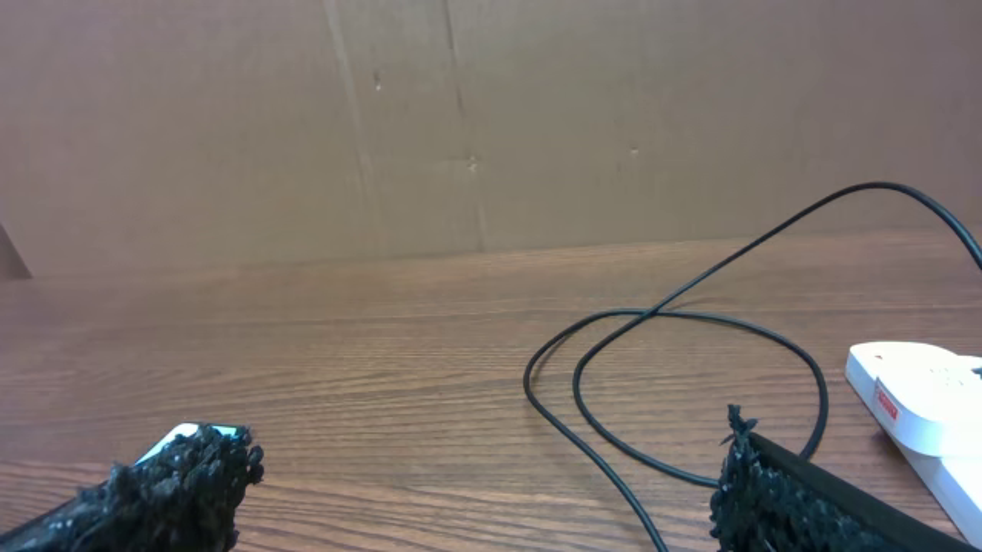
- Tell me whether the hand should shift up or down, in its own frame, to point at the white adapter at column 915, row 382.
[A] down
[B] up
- A
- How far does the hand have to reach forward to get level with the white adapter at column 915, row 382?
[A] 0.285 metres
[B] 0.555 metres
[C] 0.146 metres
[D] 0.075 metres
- C
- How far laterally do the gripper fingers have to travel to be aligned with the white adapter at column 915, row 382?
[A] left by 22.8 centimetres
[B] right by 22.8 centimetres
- B
